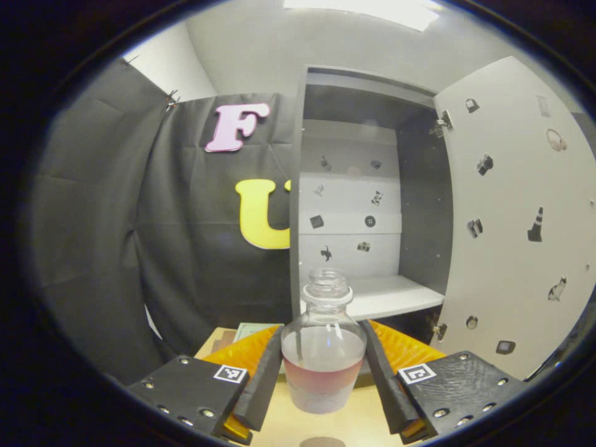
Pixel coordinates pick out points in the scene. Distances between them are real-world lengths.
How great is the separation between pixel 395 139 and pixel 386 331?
781 mm

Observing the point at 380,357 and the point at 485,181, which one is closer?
the point at 380,357

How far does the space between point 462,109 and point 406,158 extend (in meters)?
0.330

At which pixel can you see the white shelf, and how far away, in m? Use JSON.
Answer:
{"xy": [390, 296], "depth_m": 0.447}

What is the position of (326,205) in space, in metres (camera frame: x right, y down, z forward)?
(0.095, -0.067, 0.647)

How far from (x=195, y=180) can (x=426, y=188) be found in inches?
36.10

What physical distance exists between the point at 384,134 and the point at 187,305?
1.180 m

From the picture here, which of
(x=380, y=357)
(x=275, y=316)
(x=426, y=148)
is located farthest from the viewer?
(x=275, y=316)

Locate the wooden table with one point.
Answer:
(349, 425)

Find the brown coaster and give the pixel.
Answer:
[321,442]

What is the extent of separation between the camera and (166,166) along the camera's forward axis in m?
0.795

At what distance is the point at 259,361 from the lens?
0.276ft

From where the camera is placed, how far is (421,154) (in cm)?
48.9

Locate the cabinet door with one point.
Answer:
(517, 230)

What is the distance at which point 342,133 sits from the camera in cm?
65.4

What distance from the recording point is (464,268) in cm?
31.6

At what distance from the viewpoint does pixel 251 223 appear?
2.620 feet

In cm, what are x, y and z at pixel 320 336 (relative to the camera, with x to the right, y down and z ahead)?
(1.1, 7.5, 9.8)

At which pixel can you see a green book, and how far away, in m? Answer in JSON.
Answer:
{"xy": [250, 329], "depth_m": 0.623}

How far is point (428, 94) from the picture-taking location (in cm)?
35.4

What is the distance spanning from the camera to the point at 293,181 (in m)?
0.333

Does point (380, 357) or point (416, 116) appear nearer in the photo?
point (380, 357)

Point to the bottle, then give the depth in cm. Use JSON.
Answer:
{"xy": [323, 359], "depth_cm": 9.2}
